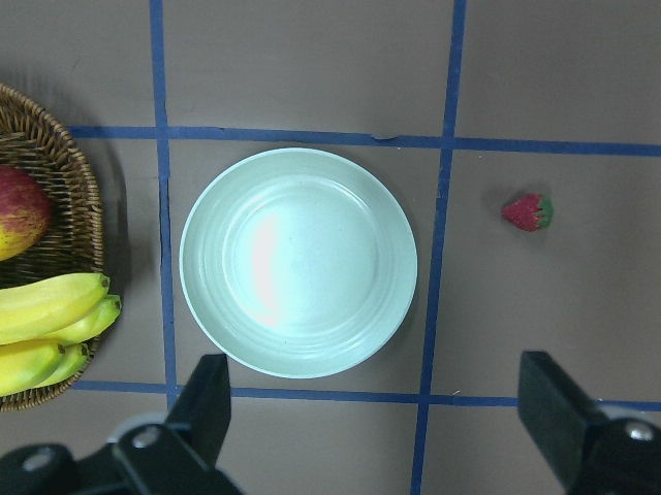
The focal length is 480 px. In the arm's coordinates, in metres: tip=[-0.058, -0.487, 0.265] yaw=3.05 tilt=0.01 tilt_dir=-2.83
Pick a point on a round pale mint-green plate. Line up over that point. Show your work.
Round pale mint-green plate: pixel (300, 258)
Going straight down, the gripper lands at: (355, 231)
Gap right in the image: about -0.048 m
Gap up in the image: about -0.022 m
Image right, in the arm's axes = (cos(yaw), sin(yaw)) = (cos(3.05), sin(3.05)) = (-0.996, 0.091)
Image up, in the arm's axes = (-sin(yaw), cos(yaw)) = (-0.091, -0.996)
Move = gap right * image right + gap up * image up = -0.048 * (-0.996, 0.091) + (-0.022) * (-0.091, -0.996) = (0.050, 0.018) m
New position = tip + move = (-0.058, -0.487) + (0.050, 0.018) = (-0.008, -0.469) m
Length of the move = sqrt(0.050^2 + 0.018^2) = 0.053 m
Lined up before the move (within 0.02 m)? 0.053 >= 0.02, so no
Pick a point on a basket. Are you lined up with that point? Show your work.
Basket: pixel (37, 144)
Going straight down, the gripper lands at: (355, 231)
Gap right in the image: about -0.260 m
Gap up in the image: about 0.079 m
Image right, in the arm's axes = (cos(yaw), sin(yaw)) = (cos(3.05), sin(3.05)) = (-0.996, 0.091)
Image up, in the arm's axes = (-sin(yaw), cos(yaw)) = (-0.091, -0.996)
Move = gap right * image right + gap up * image up = -0.260 * (-0.996, 0.091) + 0.079 * (-0.091, -0.996) = (0.252, -0.102) m
New position = tip + move = (-0.058, -0.487) + (0.252, -0.102) = (0.194, -0.589) m
Length of the move = sqrt(0.252^2 + (-0.102)^2) = 0.272 m
Lined up (within 0.02 m)? 0.272 >= 0.02, so no
